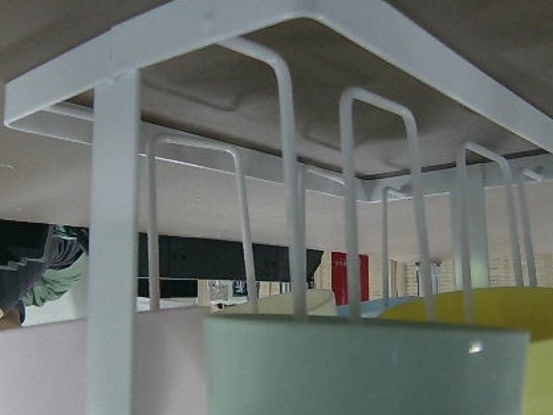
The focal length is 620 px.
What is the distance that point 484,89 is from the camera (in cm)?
19.6

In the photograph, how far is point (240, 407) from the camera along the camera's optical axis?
12.5 cm

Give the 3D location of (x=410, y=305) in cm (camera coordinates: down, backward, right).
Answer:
(3.8, -24.0, 5.2)

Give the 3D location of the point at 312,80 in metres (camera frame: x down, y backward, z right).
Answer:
(-0.043, -0.206, 0.012)

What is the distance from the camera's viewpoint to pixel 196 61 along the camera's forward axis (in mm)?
192

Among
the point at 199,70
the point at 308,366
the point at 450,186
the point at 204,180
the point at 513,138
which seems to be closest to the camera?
the point at 308,366

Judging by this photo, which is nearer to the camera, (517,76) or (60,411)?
(60,411)

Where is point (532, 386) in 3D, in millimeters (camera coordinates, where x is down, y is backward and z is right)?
(50, -170, 72)

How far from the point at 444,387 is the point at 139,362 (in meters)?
0.10

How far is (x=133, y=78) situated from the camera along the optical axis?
0.16 meters

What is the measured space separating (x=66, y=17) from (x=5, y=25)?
18mm

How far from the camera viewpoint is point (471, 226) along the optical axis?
329 mm

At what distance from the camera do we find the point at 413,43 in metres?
0.16

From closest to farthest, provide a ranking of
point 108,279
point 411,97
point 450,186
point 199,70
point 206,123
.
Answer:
point 108,279 < point 199,70 < point 411,97 < point 206,123 < point 450,186

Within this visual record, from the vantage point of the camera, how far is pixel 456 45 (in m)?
0.18

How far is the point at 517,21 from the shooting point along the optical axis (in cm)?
16.4

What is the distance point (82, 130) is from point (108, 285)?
0.313ft

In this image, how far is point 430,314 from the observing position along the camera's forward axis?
0.746ft

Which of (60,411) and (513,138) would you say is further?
(513,138)

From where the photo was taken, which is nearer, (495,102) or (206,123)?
(495,102)

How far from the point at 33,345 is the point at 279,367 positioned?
3.46 inches

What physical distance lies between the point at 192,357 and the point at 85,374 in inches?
1.28

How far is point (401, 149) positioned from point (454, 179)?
0.188 ft
